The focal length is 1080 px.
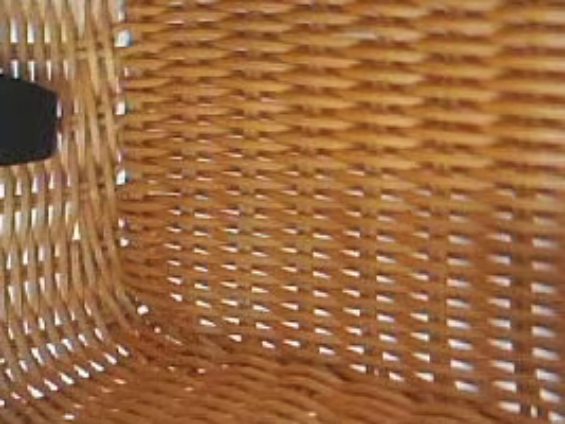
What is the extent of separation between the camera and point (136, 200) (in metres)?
0.34

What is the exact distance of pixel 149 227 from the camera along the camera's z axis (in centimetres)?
34.0

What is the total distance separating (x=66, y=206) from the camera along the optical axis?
331 millimetres

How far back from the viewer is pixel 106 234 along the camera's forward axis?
339 mm

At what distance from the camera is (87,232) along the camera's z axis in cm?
33.6

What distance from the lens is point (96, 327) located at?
1.087ft

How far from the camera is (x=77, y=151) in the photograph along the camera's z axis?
13.04 inches

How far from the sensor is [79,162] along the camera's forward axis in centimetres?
33.3

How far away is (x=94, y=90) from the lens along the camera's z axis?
332mm
